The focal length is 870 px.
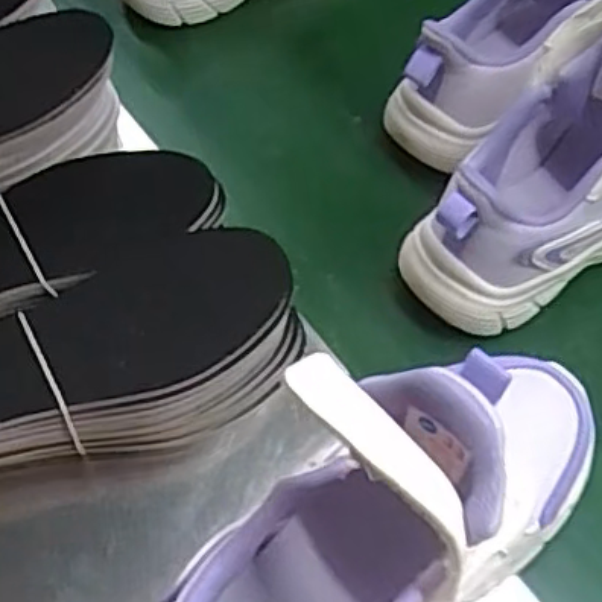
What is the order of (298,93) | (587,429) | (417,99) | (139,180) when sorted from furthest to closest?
(298,93) → (417,99) → (139,180) → (587,429)

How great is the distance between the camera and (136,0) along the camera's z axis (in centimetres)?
59.9

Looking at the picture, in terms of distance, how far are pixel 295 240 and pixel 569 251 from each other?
16.1 cm

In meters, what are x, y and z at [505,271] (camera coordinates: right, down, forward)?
(0.106, -0.016, 0.460)

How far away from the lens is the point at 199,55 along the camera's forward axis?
621 mm

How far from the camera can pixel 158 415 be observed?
1.296 feet

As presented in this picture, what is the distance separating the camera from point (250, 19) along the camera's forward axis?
0.63m

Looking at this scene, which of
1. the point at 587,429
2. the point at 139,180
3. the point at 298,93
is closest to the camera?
the point at 587,429

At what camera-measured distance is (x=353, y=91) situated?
0.60 m

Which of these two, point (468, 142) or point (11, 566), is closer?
point (11, 566)

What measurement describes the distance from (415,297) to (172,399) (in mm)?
170

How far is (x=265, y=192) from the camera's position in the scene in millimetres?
556

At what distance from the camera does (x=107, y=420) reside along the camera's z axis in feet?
1.27

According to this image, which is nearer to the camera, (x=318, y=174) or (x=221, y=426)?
(x=221, y=426)

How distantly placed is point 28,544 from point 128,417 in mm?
84

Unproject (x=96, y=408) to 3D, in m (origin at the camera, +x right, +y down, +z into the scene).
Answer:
(-0.089, 0.046, 0.382)

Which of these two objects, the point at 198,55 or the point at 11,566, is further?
the point at 198,55

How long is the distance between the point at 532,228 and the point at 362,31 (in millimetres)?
259

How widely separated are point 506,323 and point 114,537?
23.4 cm

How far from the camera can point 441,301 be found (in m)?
0.49

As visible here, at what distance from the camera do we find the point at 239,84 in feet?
1.99

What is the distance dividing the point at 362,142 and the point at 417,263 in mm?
122

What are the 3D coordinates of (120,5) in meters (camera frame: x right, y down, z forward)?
(-0.131, -0.215, 0.609)
